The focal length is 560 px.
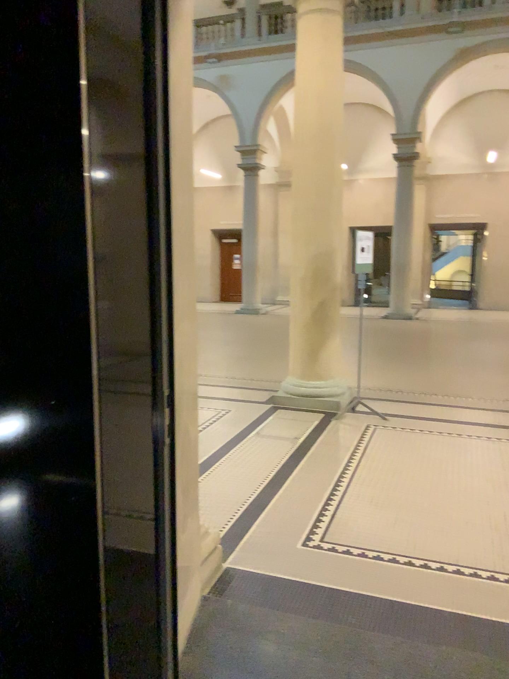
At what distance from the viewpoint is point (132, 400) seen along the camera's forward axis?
5.64 ft

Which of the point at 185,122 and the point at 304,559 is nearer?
the point at 185,122

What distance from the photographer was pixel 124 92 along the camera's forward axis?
1609mm

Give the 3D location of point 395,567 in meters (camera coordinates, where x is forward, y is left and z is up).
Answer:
(2.80, -0.70, -1.17)

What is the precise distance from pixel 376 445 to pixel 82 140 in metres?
3.79

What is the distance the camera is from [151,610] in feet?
6.36

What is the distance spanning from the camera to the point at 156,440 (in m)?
1.84

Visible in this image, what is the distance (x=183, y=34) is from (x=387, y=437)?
3686 millimetres

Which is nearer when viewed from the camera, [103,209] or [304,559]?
[103,209]

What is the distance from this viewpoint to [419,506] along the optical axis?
350 cm

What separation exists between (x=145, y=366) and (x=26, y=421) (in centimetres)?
38

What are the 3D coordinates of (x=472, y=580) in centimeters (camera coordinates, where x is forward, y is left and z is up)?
(268, -104, -118)

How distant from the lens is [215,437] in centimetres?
486

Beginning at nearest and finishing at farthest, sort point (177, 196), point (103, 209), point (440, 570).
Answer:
1. point (103, 209)
2. point (177, 196)
3. point (440, 570)

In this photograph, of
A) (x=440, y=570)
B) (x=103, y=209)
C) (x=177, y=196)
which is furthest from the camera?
(x=440, y=570)

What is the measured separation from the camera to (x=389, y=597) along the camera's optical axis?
8.41 feet

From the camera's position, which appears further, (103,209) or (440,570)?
(440,570)

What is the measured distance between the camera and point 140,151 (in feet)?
5.57

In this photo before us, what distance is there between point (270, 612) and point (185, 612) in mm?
378

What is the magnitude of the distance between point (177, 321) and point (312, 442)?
2.77 meters

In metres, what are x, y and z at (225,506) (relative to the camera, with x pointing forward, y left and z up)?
(3.49, 0.17, -1.08)

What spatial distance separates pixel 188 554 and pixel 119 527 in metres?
0.84

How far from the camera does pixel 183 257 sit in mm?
2230
